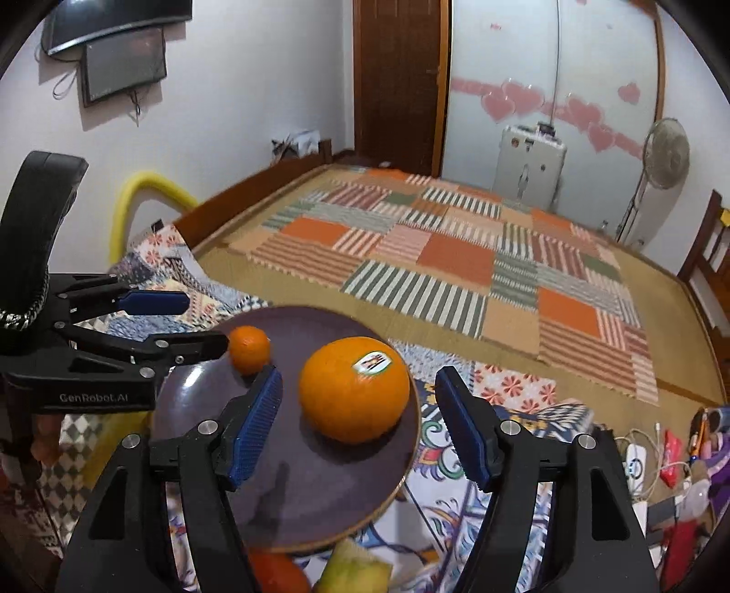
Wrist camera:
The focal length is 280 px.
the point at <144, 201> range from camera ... 0.95 m
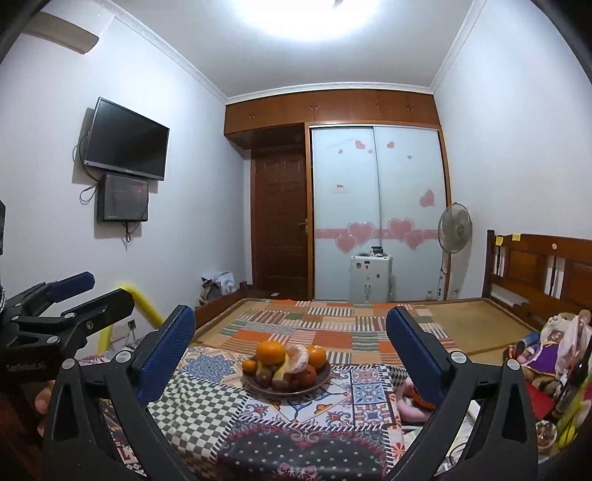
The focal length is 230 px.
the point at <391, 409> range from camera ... 0.31 m
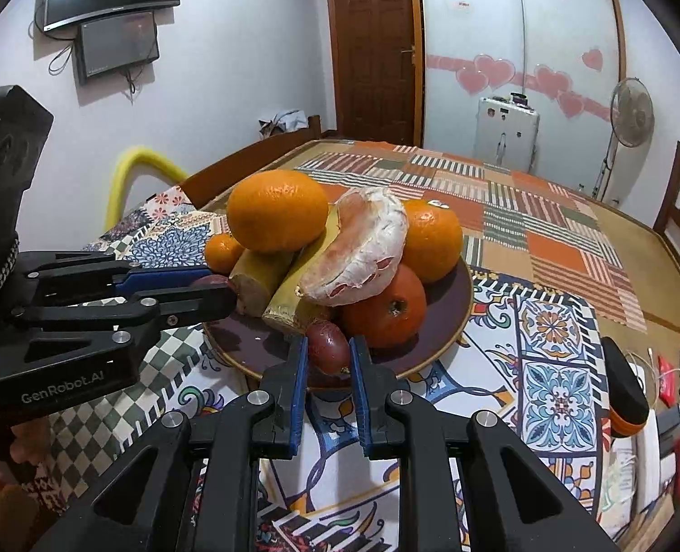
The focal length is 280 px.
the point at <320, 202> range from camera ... 0.16 m
